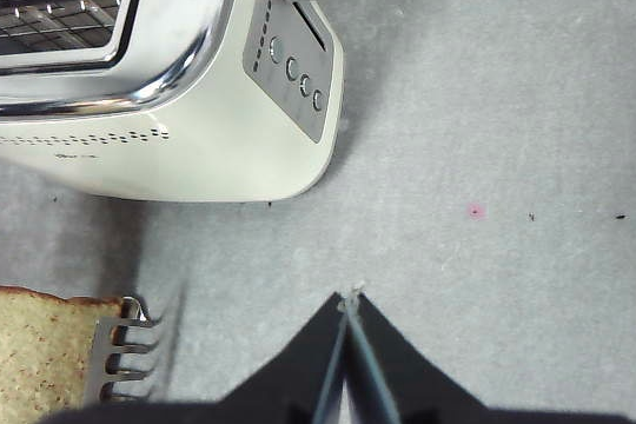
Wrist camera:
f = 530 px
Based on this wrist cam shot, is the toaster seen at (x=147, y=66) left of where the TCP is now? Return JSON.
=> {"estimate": true}
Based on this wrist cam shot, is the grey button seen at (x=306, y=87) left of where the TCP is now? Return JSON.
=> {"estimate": true}
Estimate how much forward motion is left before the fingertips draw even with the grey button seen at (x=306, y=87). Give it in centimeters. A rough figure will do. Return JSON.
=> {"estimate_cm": 22}
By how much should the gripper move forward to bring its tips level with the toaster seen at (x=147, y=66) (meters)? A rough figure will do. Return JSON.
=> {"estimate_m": 0.14}
